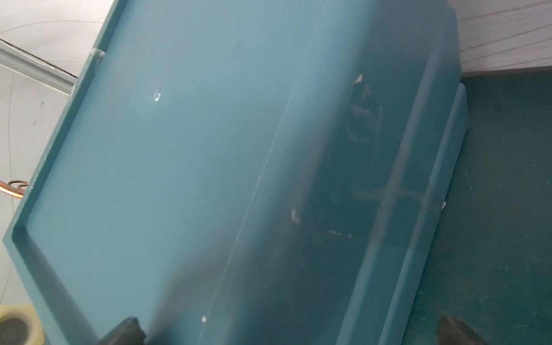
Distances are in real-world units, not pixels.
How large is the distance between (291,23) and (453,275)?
237mm

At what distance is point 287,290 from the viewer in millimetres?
89

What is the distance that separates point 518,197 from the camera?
0.769ft

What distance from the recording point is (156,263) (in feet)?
0.368

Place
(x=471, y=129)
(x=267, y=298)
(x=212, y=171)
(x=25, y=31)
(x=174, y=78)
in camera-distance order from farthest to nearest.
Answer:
(x=25, y=31) → (x=471, y=129) → (x=174, y=78) → (x=212, y=171) → (x=267, y=298)

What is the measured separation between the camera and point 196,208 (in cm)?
10.9

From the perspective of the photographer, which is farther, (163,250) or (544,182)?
(544,182)

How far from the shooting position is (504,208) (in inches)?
9.36

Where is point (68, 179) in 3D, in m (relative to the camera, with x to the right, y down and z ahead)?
(-0.118, 0.003, 0.173)

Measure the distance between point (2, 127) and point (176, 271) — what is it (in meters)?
0.696

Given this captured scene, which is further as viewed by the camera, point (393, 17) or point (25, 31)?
point (25, 31)

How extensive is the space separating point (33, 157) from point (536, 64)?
2.681ft

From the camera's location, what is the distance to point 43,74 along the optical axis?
0.595 meters

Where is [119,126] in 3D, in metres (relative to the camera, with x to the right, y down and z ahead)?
(-0.081, -0.023, 0.157)

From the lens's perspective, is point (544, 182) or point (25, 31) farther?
point (25, 31)

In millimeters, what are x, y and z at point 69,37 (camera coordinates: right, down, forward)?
(-309, -189, 453)

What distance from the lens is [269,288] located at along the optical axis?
8.2cm

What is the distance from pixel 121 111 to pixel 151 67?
28 mm

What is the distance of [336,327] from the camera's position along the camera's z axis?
0.415ft

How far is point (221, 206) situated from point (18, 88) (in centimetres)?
71.5

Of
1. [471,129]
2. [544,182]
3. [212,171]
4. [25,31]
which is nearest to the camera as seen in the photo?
[212,171]

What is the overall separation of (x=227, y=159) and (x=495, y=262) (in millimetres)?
238

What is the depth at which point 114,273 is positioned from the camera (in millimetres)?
124
